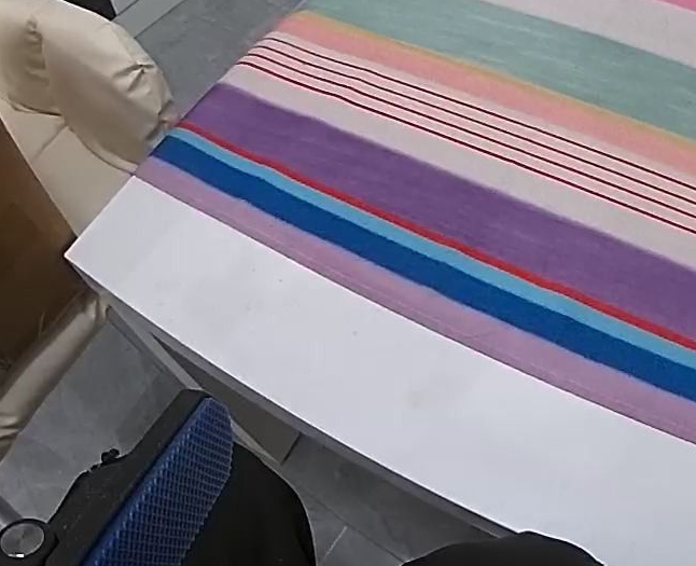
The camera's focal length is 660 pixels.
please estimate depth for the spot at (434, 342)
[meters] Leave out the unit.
0.396
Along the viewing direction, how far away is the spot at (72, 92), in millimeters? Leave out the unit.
569
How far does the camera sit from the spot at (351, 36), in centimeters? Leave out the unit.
55.8
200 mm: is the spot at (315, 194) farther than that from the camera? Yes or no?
yes
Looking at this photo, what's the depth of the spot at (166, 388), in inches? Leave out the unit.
37.1
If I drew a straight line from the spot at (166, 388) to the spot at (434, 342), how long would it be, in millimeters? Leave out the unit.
644
